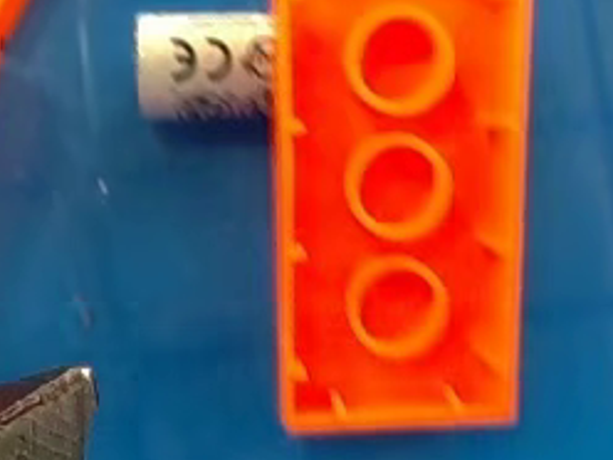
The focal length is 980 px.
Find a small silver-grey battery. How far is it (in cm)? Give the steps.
Pixel: (206, 63)
Edges: (205, 13), (205, 119)
Apparent size = 119 − 13 = 106 px
Actual size ≈ 1.4 cm
Distance from the camera = focal length × actual size / apparent size = 980 × 1.4 / 106 = 12.9 cm
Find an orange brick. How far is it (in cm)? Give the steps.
Pixel: (404, 18)
Edges: (275, 176), (522, 176)
Apparent size = 522 − 275 = 247 px
Actual size ≈ 3.1 cm
Distance from the camera = focal length × actual size / apparent size = 980 × 3.1 / 247 = 12.3 cm
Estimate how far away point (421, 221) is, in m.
0.12
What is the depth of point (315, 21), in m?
0.12
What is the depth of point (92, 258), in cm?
14.0
